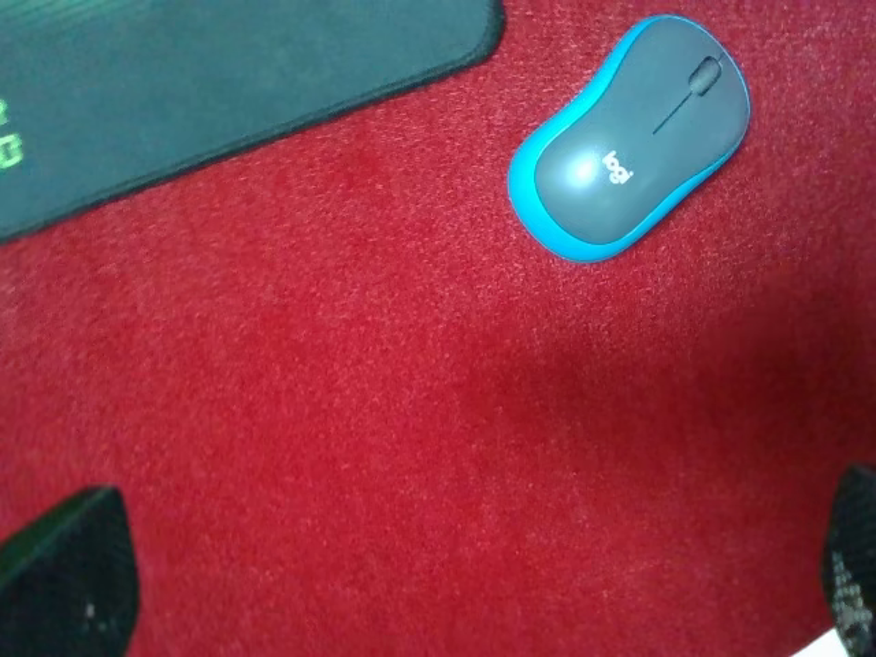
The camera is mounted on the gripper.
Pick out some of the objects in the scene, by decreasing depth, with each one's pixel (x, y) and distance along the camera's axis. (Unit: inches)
black mouse pad: [101, 100], 11.5 in
blue and gray computer mouse: [668, 107], 11.0 in

